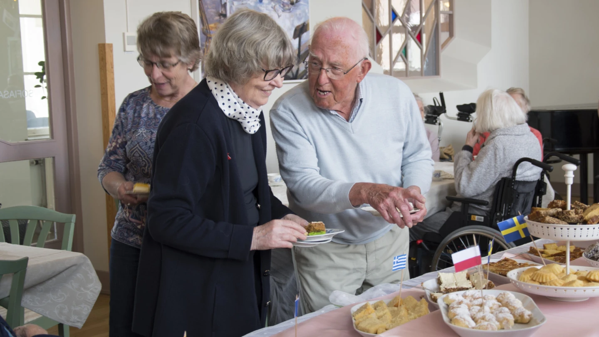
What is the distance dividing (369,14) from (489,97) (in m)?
3.65

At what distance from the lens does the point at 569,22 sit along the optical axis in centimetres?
833

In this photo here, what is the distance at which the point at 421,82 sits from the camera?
7.64 meters

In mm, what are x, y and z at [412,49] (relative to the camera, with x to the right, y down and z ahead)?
(1540, -1625, 7695)

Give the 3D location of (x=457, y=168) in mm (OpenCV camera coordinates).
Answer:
(1038, 1, 3701)

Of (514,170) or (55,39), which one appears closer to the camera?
(514,170)

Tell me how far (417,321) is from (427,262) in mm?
2736

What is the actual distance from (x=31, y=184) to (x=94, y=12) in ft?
4.27

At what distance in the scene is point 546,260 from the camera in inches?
70.4

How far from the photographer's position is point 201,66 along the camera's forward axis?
4.69m

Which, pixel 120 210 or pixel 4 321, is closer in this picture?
pixel 4 321

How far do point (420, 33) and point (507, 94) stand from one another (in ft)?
13.9

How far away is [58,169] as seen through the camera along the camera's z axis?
4.11m

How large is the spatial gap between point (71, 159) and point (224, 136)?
10.0 ft

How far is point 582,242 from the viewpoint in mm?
2094

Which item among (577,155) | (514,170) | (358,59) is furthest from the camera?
(577,155)

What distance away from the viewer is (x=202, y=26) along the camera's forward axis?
457 cm

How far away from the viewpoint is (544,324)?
1.24 m

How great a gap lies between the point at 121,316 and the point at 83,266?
61 cm

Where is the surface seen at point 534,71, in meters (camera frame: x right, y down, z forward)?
(3.68, -1.52, 8.85)

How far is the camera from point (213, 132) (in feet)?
4.72

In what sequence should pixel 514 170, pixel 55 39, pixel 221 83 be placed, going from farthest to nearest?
pixel 55 39, pixel 514 170, pixel 221 83

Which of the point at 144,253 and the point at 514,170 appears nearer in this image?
the point at 144,253
